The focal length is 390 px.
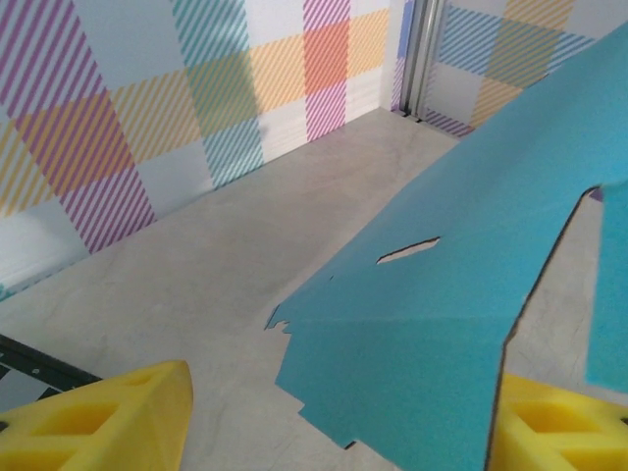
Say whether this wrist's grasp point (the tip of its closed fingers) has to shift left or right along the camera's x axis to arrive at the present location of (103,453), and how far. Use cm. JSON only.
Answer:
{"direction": "left", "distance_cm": 3.1}

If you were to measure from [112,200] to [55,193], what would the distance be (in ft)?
0.193

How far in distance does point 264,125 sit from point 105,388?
1.651 feet

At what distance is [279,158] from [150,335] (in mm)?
324

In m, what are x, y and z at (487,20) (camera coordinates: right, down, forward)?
(0.275, -0.334, 0.587)

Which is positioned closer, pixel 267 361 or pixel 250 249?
pixel 267 361

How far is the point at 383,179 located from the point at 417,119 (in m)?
0.232

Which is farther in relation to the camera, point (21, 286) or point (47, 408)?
point (21, 286)

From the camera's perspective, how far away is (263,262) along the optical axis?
440 millimetres

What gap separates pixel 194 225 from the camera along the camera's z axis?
48.3 centimetres

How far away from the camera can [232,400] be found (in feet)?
1.074

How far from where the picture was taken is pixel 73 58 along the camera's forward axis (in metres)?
0.349

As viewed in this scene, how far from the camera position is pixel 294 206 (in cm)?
51.0

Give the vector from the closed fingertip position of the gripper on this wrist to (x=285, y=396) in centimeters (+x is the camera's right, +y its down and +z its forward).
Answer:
(-2.1, 10.2, 23.7)

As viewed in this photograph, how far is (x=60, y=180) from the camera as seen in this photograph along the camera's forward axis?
396 millimetres

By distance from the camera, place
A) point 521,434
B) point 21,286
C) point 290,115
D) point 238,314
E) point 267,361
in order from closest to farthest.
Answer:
point 521,434 → point 267,361 → point 238,314 → point 21,286 → point 290,115

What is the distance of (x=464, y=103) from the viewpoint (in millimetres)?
677

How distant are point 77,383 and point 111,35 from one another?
311mm

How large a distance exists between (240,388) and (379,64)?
0.552m

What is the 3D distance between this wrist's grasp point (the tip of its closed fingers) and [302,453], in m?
0.245

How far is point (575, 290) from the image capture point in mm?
408

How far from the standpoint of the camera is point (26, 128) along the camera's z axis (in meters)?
0.354

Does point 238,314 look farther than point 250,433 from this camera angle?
Yes

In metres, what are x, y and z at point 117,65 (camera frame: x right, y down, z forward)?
(-0.189, -0.169, 0.377)

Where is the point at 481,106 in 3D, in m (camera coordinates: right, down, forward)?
(0.297, -0.224, 0.658)

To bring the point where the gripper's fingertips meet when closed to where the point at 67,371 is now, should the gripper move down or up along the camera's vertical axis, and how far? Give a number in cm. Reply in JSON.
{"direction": "down", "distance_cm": 7.2}

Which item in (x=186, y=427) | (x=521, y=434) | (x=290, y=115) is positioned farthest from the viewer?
(x=290, y=115)
